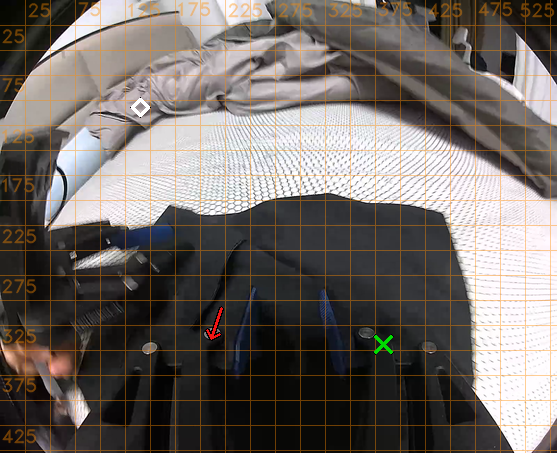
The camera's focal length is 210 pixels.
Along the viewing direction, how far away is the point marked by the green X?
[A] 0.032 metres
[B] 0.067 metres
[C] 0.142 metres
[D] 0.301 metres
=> B
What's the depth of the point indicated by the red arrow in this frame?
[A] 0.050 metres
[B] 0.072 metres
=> B
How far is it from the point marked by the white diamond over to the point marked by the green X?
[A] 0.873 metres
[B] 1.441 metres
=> A
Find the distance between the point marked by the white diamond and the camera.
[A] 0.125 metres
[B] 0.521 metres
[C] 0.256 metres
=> B
